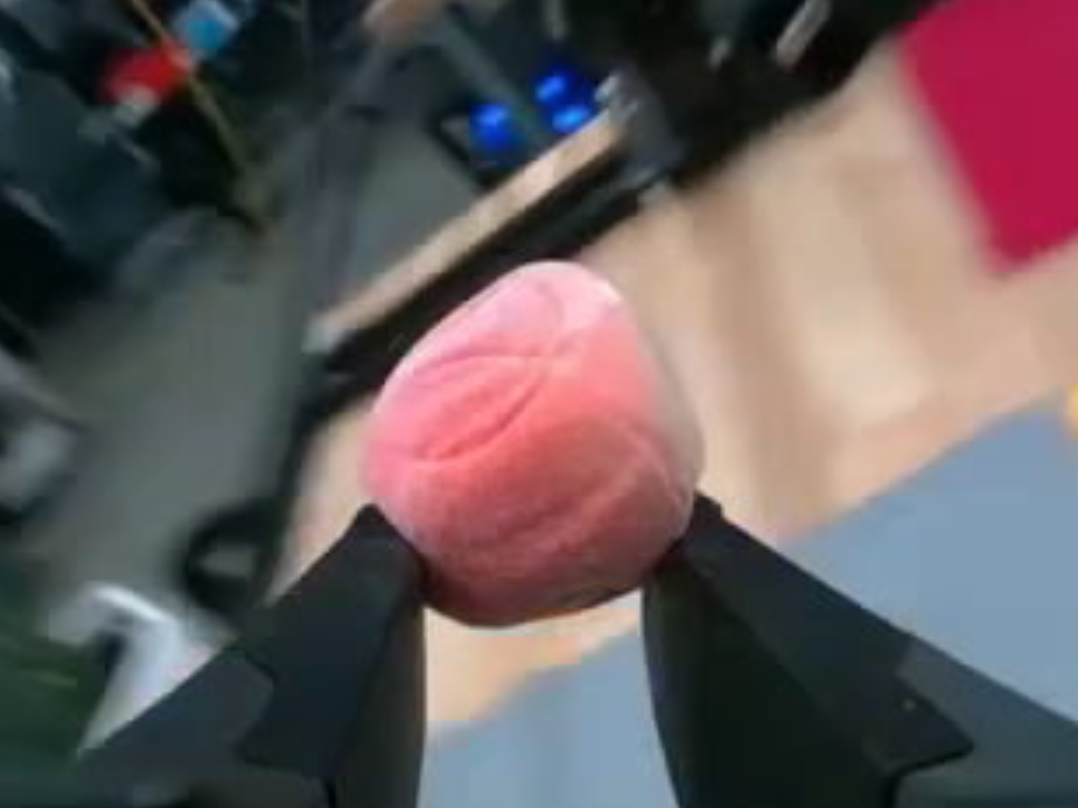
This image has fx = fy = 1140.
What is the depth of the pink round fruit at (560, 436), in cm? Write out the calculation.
Physical span ≈ 2.8 cm
Opposite edges: (399, 532), (667, 374)
Span in the image = √((667 − 399)² + (532 − 374)²) = 311 px
Distance from the camera = focal length × physical span / span in the image = 1140 × 2.8 / 311 = 10.3 cm
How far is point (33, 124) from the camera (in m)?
5.004
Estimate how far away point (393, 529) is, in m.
0.099
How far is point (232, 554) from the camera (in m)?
0.758
